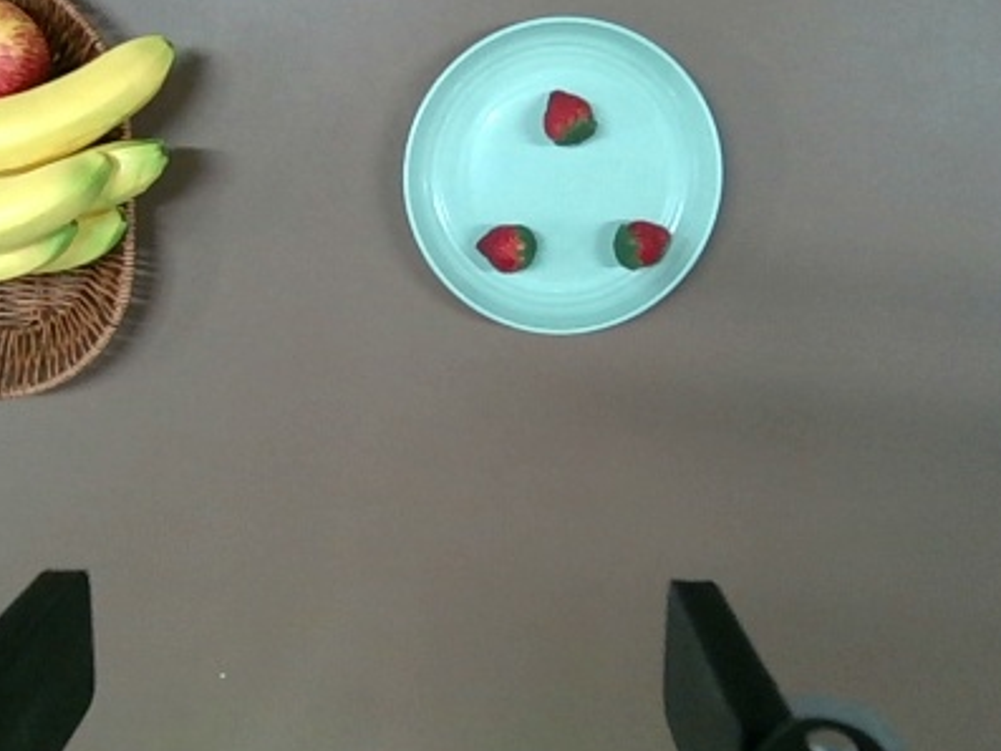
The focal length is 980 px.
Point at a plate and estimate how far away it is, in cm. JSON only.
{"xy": [487, 167], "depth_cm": 63.1}
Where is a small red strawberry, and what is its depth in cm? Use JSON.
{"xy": [510, 248], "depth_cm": 61.3}
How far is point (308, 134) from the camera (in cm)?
63.8
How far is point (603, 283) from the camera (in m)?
0.64
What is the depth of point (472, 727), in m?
0.70
